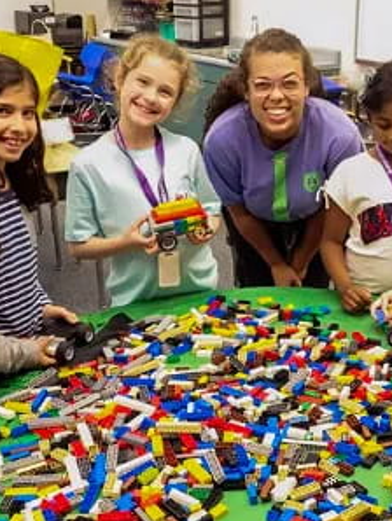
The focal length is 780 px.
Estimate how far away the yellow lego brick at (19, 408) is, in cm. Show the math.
Opposite edges: (3, 407), (31, 407)
True span ≈ 5.9 cm
Span in pixels = 31 − 3 = 28 px
Depth = focal length × true span ÷ span in pixels = 780 × 5.9 ÷ 28 = 164.4 cm
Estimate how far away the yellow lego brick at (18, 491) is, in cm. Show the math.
Opposite edges: (4, 491), (37, 491)
True span ≈ 5.8 cm
Span in pixels = 37 − 4 = 33 px
Depth = focal length × true span ÷ span in pixels = 780 × 5.8 ÷ 33 = 137.1 cm
